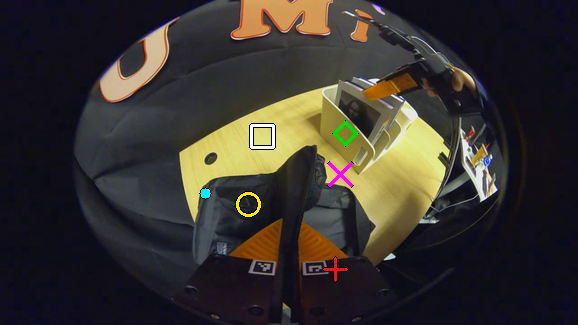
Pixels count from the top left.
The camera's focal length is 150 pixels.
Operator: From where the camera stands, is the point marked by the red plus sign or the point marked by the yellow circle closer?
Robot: point marked by the red plus sign
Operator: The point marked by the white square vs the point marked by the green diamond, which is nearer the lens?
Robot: point marked by the green diamond
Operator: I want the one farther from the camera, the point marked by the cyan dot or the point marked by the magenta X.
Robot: point marked by the magenta X
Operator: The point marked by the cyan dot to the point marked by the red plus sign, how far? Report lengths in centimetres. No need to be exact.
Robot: 37
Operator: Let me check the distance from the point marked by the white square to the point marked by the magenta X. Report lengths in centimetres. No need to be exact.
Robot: 32
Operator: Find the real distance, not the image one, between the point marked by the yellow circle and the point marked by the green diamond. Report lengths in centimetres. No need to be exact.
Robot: 34
